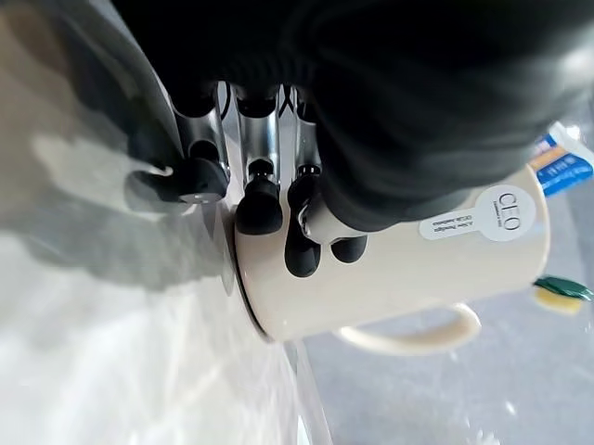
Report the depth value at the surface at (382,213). 0.079 metres, roughly.
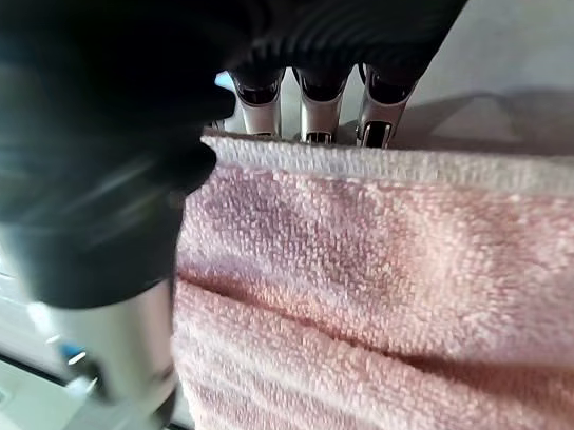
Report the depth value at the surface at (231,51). 0.065 metres, roughly.
